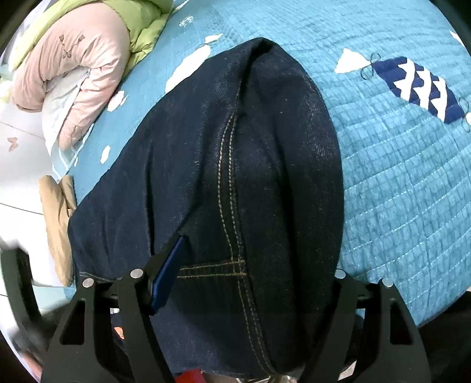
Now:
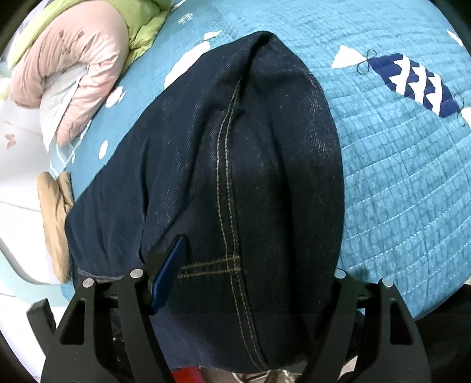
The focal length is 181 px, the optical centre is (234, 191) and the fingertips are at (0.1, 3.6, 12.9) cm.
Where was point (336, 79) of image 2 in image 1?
[339, 85]
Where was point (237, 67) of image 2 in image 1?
[238, 74]
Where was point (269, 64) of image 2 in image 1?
[270, 68]
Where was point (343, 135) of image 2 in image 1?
[347, 144]
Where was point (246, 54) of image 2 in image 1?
[247, 60]
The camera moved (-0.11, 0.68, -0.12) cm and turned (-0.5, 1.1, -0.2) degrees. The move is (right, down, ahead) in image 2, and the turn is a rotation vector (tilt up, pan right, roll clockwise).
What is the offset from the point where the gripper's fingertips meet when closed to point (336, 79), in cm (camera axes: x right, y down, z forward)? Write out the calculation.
Match in image 1: (339, 85)
Lens distortion: too large to triangulate
Depth by eye ~ 11.6 cm
Right of the camera ~ 8.8 cm
Down from the camera ~ -9.7 cm
From the fingertips = (right, down, depth) - fingertips = (8.8, -9.7, 11.6) - (0.1, 3.6, 12.9) = (8.7, -13.3, -1.3) cm
Between the fingers? no
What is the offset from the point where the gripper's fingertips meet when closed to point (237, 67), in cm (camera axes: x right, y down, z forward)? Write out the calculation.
Match in image 1: (238, 74)
Lens distortion: too large to triangulate
Depth by eye ~ 13.1 cm
Right of the camera ~ 0.2 cm
Down from the camera ~ -10.8 cm
From the fingertips = (right, down, depth) - fingertips = (0.2, -10.8, 13.1) - (0.1, 3.6, 12.9) = (0.1, -14.4, 0.2) cm
Between the fingers? no
